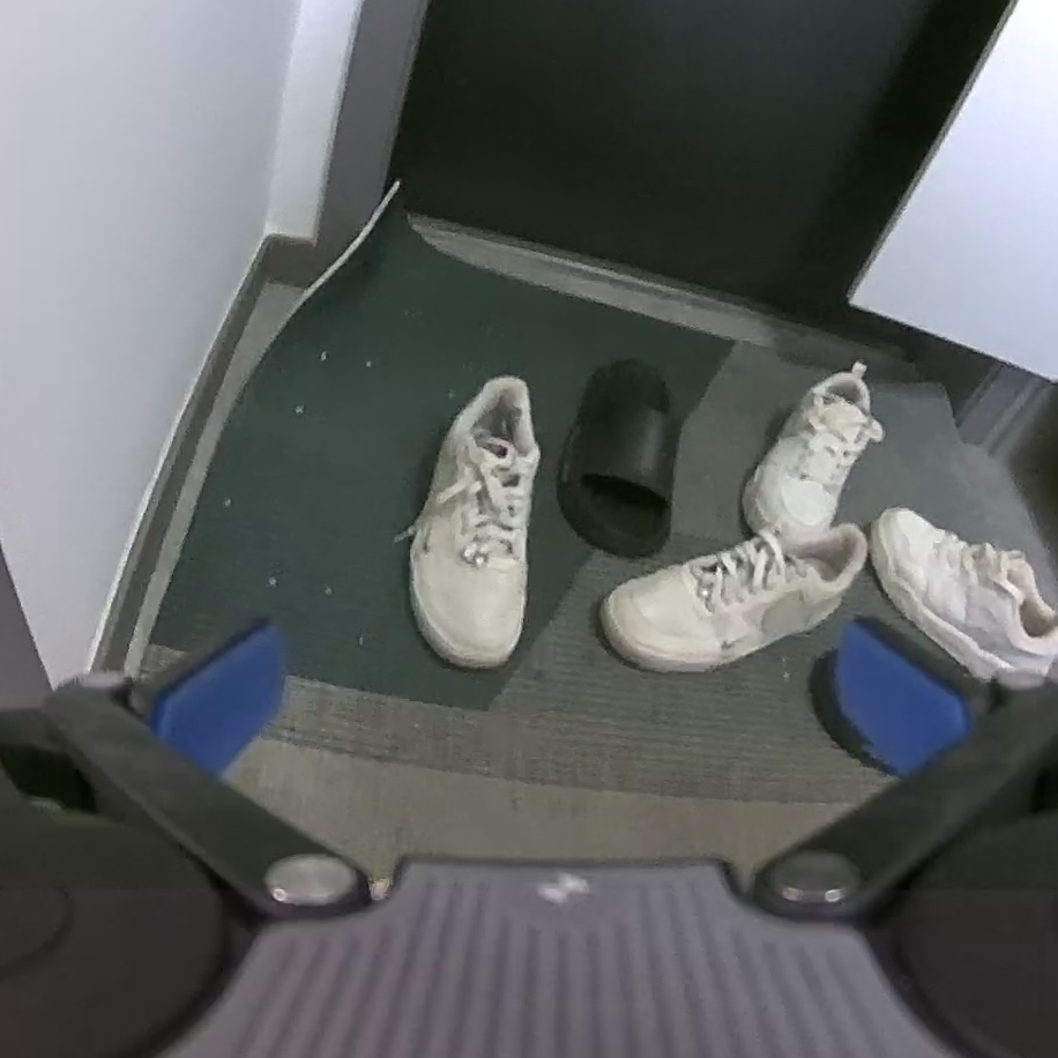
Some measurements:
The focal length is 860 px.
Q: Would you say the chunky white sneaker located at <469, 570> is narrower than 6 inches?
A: yes
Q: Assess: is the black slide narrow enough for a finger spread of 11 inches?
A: yes
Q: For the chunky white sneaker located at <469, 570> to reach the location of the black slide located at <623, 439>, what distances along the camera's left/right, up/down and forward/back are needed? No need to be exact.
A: right: 6 inches, up: 4 inches and forward: 7 inches
